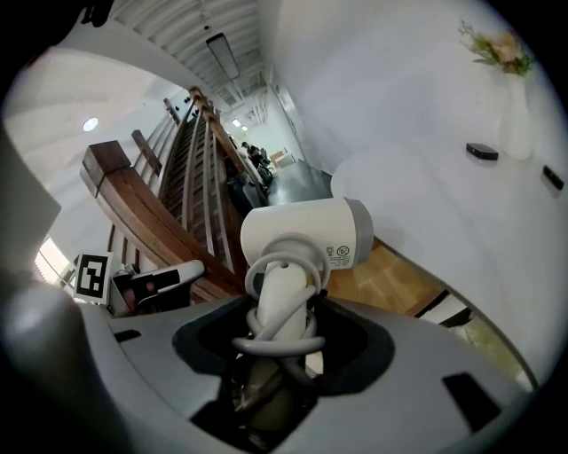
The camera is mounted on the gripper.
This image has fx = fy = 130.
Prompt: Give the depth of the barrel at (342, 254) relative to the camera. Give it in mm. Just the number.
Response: 101

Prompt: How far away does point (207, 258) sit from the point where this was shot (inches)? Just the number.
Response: 23

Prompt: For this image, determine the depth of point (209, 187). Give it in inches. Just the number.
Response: 38

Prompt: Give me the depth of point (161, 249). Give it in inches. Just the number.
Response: 16

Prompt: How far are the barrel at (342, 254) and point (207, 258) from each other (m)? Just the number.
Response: 0.66

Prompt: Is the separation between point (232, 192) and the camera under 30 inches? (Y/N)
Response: N.

